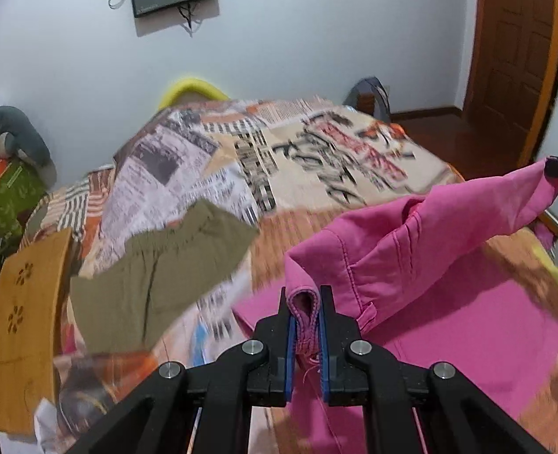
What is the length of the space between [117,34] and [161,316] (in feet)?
4.378

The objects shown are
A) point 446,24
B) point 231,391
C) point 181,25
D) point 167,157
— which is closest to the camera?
point 231,391

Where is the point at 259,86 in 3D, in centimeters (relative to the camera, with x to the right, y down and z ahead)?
(-12.2, -76.8, 134.0)

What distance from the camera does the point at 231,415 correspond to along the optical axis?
2.04 inches

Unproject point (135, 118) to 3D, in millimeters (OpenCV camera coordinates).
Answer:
(-775, -561, 1202)

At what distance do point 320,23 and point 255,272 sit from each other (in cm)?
148.0

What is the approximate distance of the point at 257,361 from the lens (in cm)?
7.3

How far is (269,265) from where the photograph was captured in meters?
0.296

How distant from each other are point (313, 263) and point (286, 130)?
20.82 inches

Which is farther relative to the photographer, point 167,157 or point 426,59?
point 426,59

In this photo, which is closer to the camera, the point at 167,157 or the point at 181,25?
the point at 167,157

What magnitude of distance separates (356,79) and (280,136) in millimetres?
1236

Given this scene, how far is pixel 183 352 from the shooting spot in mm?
274

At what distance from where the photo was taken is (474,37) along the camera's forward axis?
1286mm

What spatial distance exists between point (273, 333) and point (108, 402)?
0.965 feet

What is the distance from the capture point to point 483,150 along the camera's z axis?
57.49 inches

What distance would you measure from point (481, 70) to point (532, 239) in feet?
6.512

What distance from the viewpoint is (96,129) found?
3.738 ft

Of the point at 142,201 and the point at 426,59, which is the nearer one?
the point at 142,201

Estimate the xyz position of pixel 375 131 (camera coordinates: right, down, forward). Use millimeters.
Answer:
(206, -208, 533)

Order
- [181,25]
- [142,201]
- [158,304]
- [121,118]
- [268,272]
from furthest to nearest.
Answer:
1. [121,118]
2. [181,25]
3. [142,201]
4. [158,304]
5. [268,272]

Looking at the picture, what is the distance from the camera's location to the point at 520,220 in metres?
0.170

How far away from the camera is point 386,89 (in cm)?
158.4
